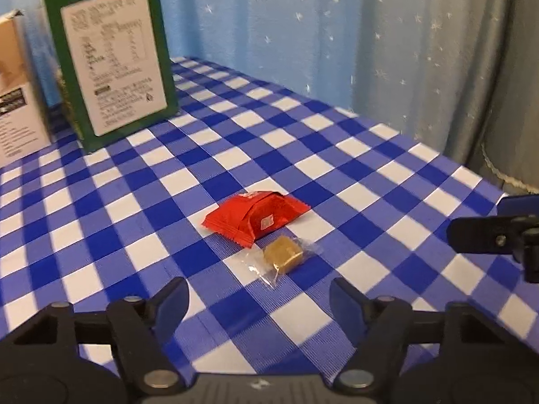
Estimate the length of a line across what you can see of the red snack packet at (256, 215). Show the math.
Physical size ~ 3.4 cm
Edge pixels: (242, 193), (267, 233)
Apparent size = sqrt((267 - 242)**2 + (233 - 193)**2) = 47 px
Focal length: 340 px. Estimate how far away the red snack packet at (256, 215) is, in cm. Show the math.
Distance = focal length * physical size / apparent size = 340 * 3.4 / 47 = 24.6 cm
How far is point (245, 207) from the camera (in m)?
0.231
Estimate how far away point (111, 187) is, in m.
0.290
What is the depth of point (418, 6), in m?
0.707
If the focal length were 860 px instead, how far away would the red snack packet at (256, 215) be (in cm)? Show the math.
Distance = focal length * physical size / apparent size = 860 * 3.4 / 47 = 62.2 cm
